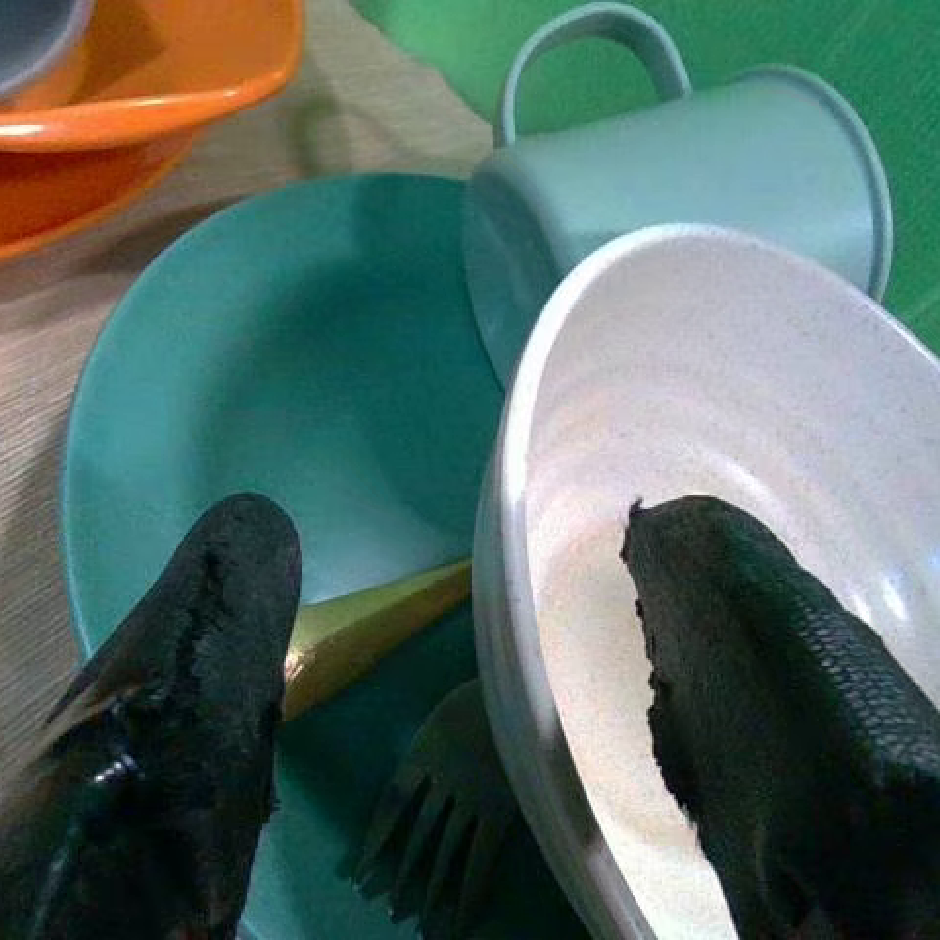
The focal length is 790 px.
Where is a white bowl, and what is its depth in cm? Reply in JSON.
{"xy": [588, 529], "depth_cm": 17.0}
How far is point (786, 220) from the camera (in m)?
0.162
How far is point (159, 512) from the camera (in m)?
0.140
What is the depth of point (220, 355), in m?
0.162
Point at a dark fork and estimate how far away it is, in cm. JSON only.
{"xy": [441, 811], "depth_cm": 13.2}
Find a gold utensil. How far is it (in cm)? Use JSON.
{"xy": [363, 617], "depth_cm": 15.0}
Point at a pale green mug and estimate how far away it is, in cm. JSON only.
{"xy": [686, 165], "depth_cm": 16.7}
